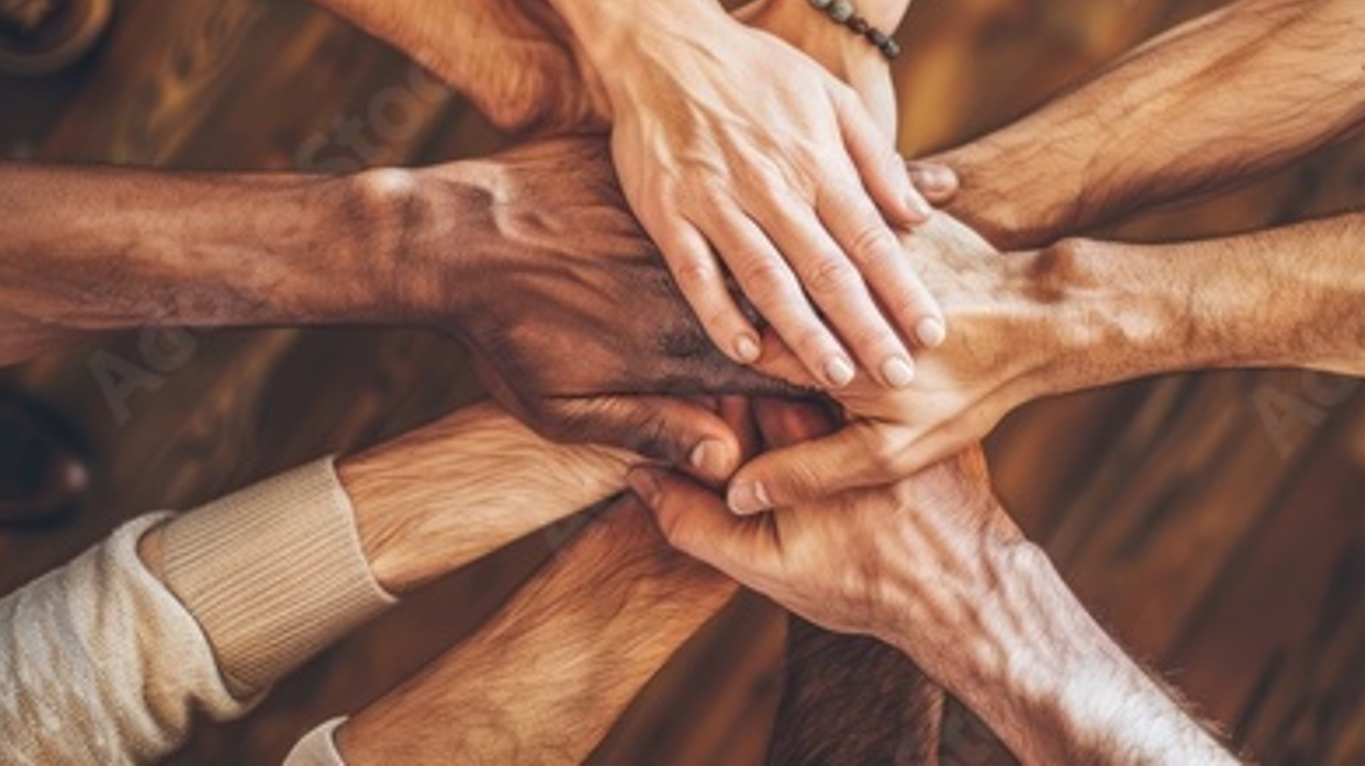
Question: Estimate the camera's range to the knitted cuff. Tell me briefly.
Answer: Somewhere near 111.8cm.

Question: Please verify whether the lens is less than 200cm from the spot at column 509, row 183.
Answer: yes

Question: Depth reading at the spot at column 1338, row 222? Tell me briefly.
Answer: About 113.6cm from the camera.

Question: distance camera the spot at column 376, row 85
Tell me briefly.
Answer: About 110.6cm.

